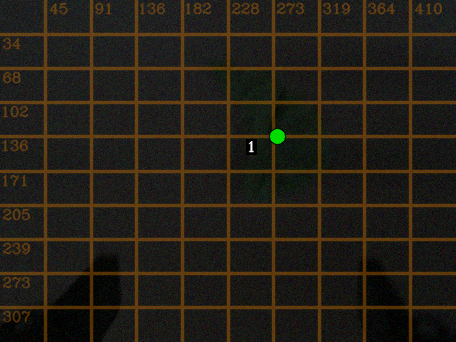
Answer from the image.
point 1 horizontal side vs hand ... right
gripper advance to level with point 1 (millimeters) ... 219
